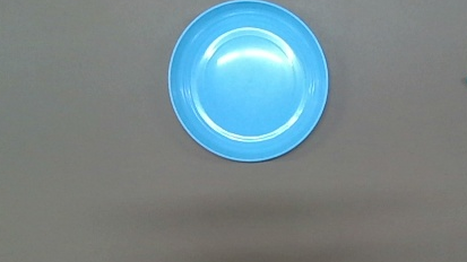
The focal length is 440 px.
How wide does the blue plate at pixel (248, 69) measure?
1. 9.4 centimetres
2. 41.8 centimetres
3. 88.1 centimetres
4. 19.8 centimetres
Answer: 4.
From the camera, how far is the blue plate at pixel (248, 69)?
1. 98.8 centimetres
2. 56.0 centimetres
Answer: 2.
